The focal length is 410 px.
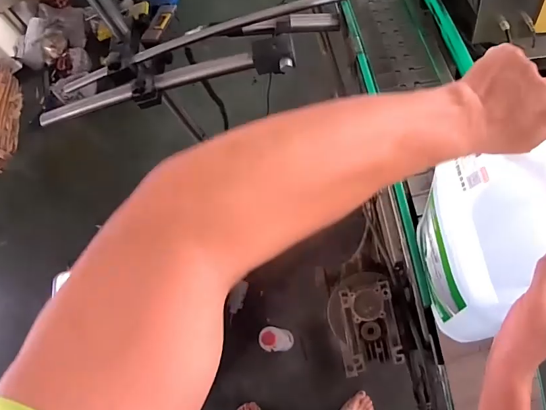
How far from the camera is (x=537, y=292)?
27.7cm

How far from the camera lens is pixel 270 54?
75.9 cm

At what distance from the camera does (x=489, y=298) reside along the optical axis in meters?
0.347

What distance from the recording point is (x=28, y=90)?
8.208 ft

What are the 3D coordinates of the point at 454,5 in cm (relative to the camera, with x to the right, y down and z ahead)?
(43.4, -48.8, 83.0)

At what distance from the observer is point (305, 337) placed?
153.7 cm

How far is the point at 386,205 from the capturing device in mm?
707

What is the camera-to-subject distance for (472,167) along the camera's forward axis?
0.379 metres

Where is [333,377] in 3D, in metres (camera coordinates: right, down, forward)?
(0.213, 0.656, 1.426)

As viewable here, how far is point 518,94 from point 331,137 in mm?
193

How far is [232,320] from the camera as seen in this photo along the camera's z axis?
1.598m

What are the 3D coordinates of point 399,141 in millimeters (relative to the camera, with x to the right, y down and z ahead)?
(78, -39, 241)

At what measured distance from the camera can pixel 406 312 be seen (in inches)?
25.38
